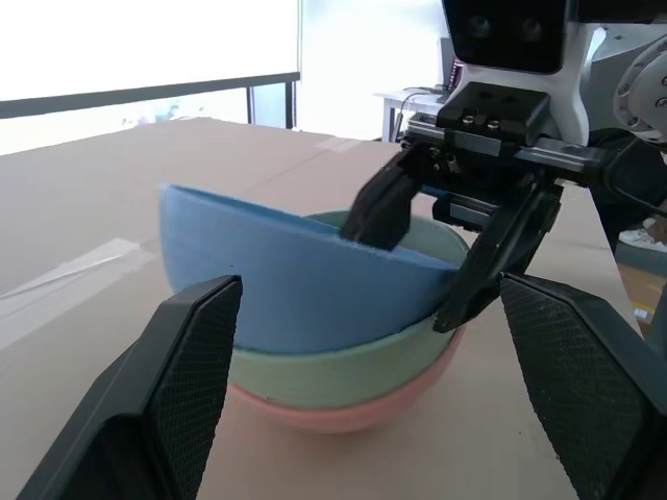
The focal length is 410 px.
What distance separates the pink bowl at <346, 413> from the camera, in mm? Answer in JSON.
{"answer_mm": 168}
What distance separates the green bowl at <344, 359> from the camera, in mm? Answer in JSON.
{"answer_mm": 149}
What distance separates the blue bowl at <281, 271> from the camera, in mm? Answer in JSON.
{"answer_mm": 140}
